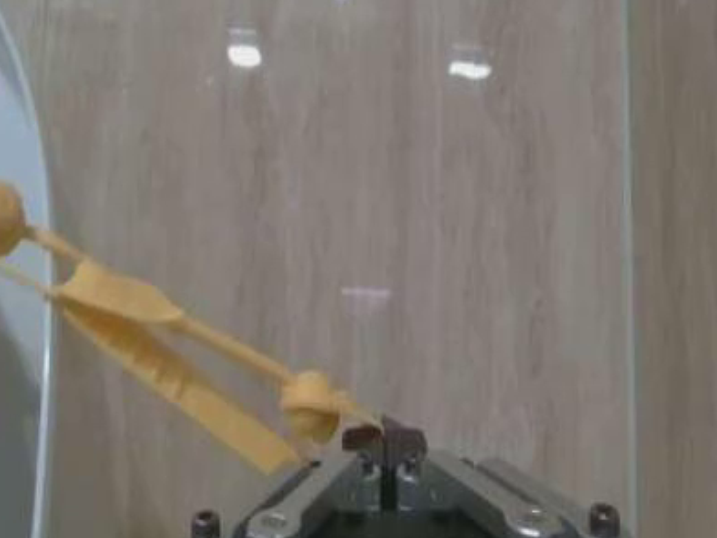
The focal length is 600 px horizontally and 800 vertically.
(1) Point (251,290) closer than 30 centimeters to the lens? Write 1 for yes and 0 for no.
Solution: 0
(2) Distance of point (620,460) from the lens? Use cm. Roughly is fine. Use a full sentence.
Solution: Relative to the camera, point (620,460) sits at a depth of 40 centimeters.
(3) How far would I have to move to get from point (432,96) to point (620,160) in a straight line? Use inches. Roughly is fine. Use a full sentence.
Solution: Point (620,160) lies at a distance from point (432,96) of about 6 inches.
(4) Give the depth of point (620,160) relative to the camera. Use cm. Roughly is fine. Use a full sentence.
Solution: Measured from the camera, point (620,160) is 43 centimeters away.
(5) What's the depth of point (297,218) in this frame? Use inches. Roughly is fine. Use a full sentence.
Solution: In camera coordinates, point (297,218) has a depth of 17 inches.
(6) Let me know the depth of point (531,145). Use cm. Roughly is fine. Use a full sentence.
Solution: Along the camera's viewing axis, point (531,145) is 43 centimeters out.
